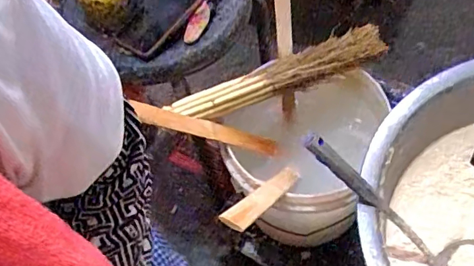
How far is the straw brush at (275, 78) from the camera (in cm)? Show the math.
Edges: (177, 113), (380, 34)
Actual span across the view ≈ 32.1 cm
Span in the image = √((380 − 177)² + (113 − 34)²) = 218 px
Focal length ≈ 490 px
Depth = focal length × actual span / span in the image = 490 × 32.1 / 218 = 72.2 cm
